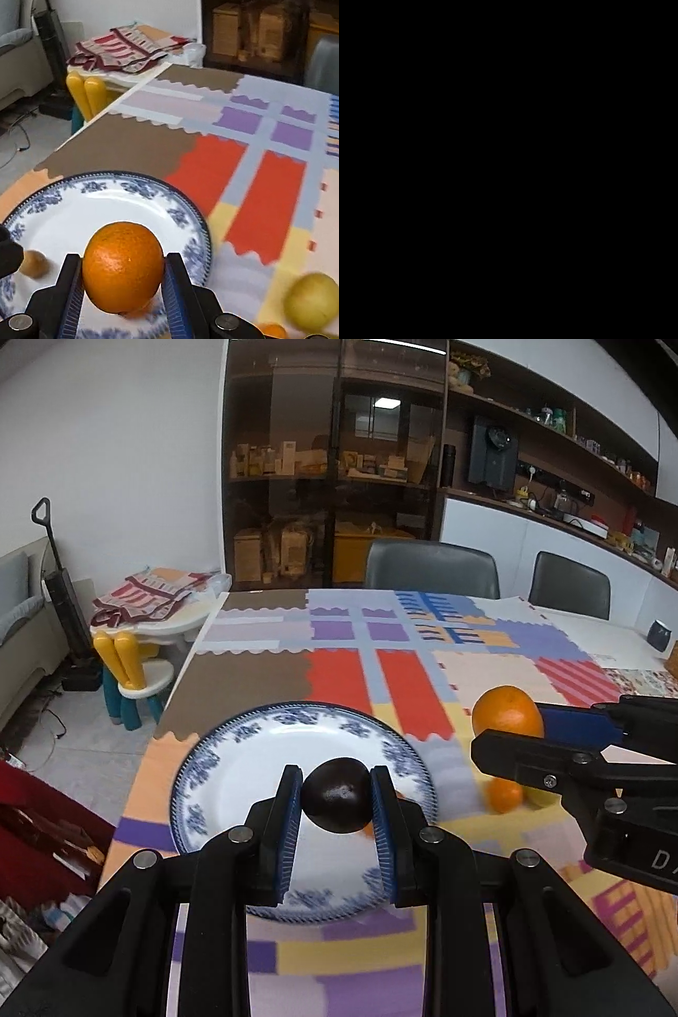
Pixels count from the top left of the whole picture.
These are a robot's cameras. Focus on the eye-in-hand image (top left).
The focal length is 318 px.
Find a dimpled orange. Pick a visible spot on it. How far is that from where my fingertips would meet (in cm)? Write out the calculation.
Where the fingertips would meet: pixel (125, 265), depth ≈ 12.9 cm
Dimpled orange: pixel (123, 274), depth ≈ 9.9 cm
Ahead = object depth − fingertip depth = 9.9 − 12.9 = -3.0 cm
Right of the fingertips ≈ -0.1 cm
Down from the fingertips ≈ -0.6 cm
Total distance = √(ahead² + right² + down²) = √((-3.0)² + (-0.1)² + (-0.6)²) = 3.1 cm
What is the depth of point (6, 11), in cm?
182.2
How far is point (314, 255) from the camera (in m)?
0.264
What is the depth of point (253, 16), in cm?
110.5
